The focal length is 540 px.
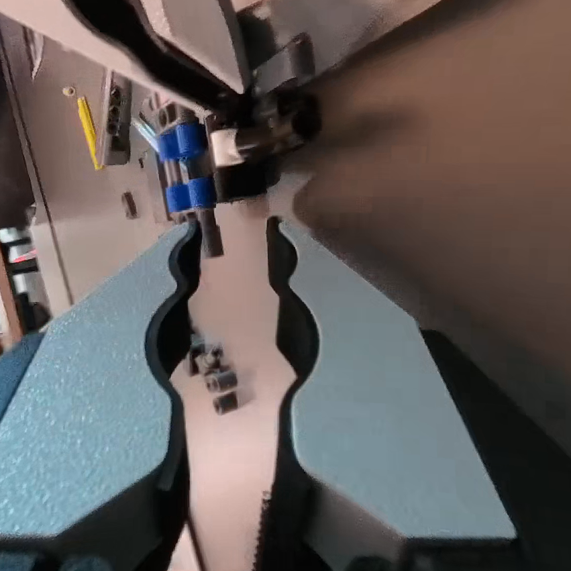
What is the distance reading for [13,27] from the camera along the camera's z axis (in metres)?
0.454

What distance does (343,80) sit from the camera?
12.7cm

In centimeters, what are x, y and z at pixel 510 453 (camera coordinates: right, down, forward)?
(3.0, 2.3, 7.6)

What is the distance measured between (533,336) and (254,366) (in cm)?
11.4

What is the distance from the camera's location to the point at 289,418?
78 mm

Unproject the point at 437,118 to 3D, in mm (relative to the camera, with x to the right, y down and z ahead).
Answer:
(29, -33, 108)

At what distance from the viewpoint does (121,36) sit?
0.124 m

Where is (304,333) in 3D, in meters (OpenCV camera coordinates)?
(0.003, 0.009, 0.098)

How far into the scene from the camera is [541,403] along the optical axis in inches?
4.11

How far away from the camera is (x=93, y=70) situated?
0.938 feet

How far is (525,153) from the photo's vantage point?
0.095 metres

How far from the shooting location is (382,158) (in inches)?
4.84

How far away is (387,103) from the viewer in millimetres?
118
